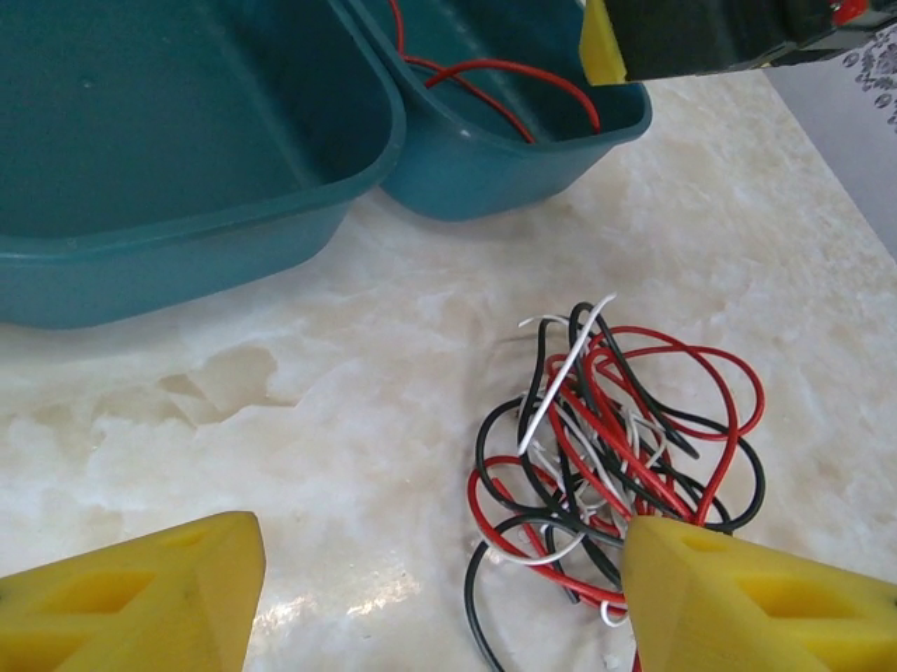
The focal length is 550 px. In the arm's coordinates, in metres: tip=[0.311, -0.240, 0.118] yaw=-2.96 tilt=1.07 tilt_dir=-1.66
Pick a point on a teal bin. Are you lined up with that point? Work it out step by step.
Teal bin: pixel (188, 150)
Going straight down, the gripper lands at: (297, 602)
Error right in the picture ≈ -0.073 m
Error up in the picture ≈ 0.167 m
Picture right, in the arm's axes = (cos(yaw), sin(yaw)) = (cos(-2.96), sin(-2.96)) = (-0.984, -0.181)
Picture up, in the arm's axes = (-sin(yaw), cos(yaw)) = (0.181, -0.984)
Move = error right × picture right + error up × picture up = -0.073 × (-0.984, -0.181) + 0.167 × (0.181, -0.984) = (0.102, -0.151) m
New position = tip + move = (0.311, -0.240) + (0.102, -0.151) = (0.413, -0.391) m
Length of the move = √(0.102² + (-0.151)²) = 0.182 m
Lined up (within 0.02 m)? 0.182 ≥ 0.02, so no
